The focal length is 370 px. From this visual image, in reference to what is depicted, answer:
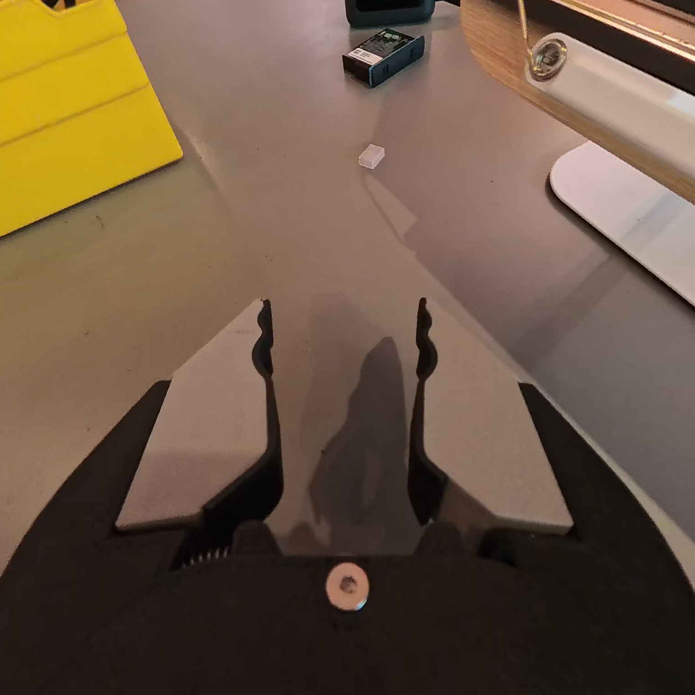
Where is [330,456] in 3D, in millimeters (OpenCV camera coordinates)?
(-8, 47, 163)

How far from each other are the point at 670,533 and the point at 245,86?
1.251ft

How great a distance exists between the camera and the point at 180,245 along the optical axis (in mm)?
225

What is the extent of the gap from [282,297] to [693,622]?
183mm

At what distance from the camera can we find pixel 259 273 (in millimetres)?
210

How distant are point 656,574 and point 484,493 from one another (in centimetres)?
2.5

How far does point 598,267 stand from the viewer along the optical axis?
0.623 ft

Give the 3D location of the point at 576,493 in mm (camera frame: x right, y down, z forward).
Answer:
(41, 26, 68)

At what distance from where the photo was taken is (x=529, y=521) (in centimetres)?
6.3

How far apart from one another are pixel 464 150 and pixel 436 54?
0.117 m

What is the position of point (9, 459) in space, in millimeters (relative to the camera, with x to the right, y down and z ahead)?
(-162, 53, 177)

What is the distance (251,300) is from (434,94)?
209 millimetres

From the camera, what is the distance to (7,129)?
19.4 centimetres

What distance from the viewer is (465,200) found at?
218 mm

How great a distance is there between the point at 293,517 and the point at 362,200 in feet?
0.593

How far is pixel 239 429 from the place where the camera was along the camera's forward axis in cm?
7.9

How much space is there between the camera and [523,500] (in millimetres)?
66

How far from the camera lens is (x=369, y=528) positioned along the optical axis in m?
0.150
